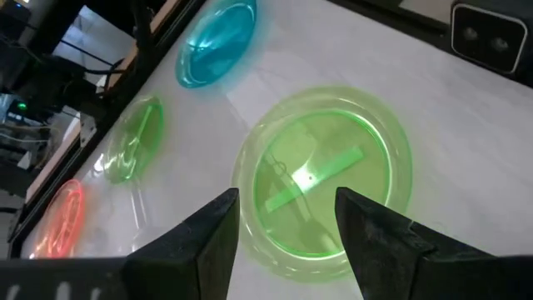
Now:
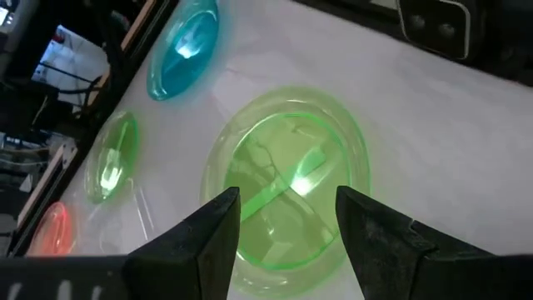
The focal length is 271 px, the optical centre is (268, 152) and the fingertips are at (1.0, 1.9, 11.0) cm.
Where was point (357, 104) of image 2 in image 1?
[400, 107]
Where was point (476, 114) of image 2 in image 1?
[521, 125]
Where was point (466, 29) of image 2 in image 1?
[521, 46]
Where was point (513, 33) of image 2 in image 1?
out of view
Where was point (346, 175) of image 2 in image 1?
[384, 173]
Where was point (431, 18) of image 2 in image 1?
[485, 32]
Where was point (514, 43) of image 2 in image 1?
out of view
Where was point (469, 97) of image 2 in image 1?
[514, 109]
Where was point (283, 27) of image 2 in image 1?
[321, 28]
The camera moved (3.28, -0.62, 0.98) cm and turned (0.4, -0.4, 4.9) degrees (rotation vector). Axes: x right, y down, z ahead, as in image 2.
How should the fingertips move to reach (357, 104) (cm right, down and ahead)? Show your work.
Match in image 1: (400, 107)
Lens distortion: small
With the camera's turn undone = (400, 107) rotated by (-0.4, 0.4, -4.9) degrees = (398, 98)
Disparity in x = 398 − 357 = 41 px
Pixels from centre = 398 − 268 = 130 px
Depth = (focal length × move right − pixels from centre × move ahead) ÷ disparity = (271 × 3.28 − 130 × 0.98) ÷ 41 = (888.88 − 127.4) ÷ 41 = 761.48 ÷ 41 = 18.6 cm
Right of the camera = (x − centre x) × depth ÷ focal length = (357 − 268) × 18.6 ÷ 271 = 6.1 cm
Down from the camera = (y − centre y) × depth ÷ focal length = (104 − 152) × 18.6 ÷ 271 = -3.3 cm
From the fingertips = (right, down, depth) − fingertips = (6.1, -3.3, 18.6) − (1.0, 1.9, 11.0) = (5.1, -5.2, 7.6) cm
Between the fingers? no
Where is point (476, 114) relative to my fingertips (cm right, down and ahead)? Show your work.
Match in image 1: (521, 125)
Lens distortion: small
With the camera's turn undone = (521, 125) rotated by (-0.4, 0.4, -4.9) degrees = (521, 105)
Disparity in x = 521 − 476 = 45 px
Pixels from centre = 521 − 268 = 253 px
Depth = (focal length × move right − pixels from centre × move ahead) ÷ disparity = (271 × 3.28 − 253 × 0.98) ÷ 45 = (888.88 − 247.94) ÷ 45 = 640.94 ÷ 45 = 14.2 cm
Right of the camera ≈ 11.1 cm
Down from the camera ≈ -2.0 cm
From the fingertips = (right, down, depth) − fingertips = (11.1, -2.0, 14.2) − (1.0, 1.9, 11.0) = (10.1, -3.9, 3.2) cm
Between the fingers? no
